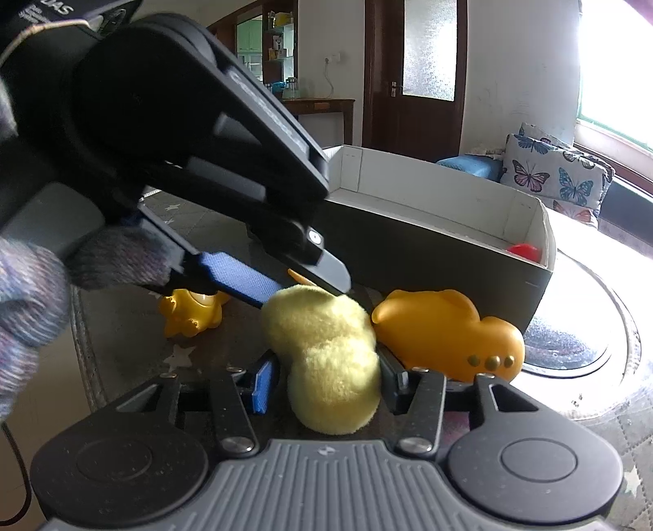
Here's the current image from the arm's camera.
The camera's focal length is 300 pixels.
Q: Distance of the spot at pixel <191, 297> from the lens?
A: Maybe 18.8 cm.
Q: Distance of the spot at pixel <198, 101> from the lens?
A: Maybe 6.3 cm.
Q: Distance of the spot at pixel <385, 245> from the lens?
A: Maybe 21.3 cm.
